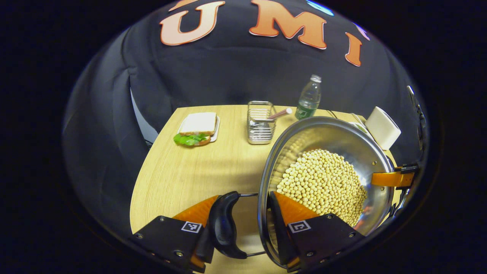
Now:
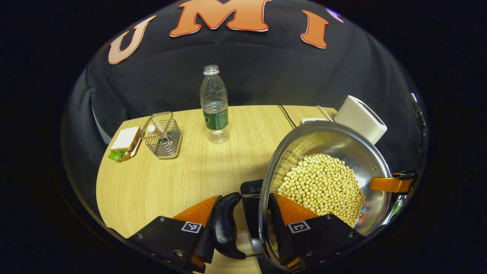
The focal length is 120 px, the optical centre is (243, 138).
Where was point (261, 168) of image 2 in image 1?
hidden
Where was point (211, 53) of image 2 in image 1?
[283, 58]
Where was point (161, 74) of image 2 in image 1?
[230, 66]
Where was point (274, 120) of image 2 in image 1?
hidden
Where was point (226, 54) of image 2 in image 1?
[295, 62]
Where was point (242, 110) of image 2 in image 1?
hidden
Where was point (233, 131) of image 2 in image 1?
hidden
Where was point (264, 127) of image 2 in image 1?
hidden
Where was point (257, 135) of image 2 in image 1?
hidden
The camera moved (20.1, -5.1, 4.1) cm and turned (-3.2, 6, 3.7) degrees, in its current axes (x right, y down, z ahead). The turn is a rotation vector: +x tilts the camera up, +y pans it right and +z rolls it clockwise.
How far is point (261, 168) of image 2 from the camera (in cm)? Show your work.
Same point in image 1: hidden, so can't triangulate
Estimated depth ≈ 25.8 cm
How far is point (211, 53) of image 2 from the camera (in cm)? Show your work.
Same point in image 1: (283, 58)
Lens distortion: too large to triangulate
Estimated depth ≈ 30.2 cm
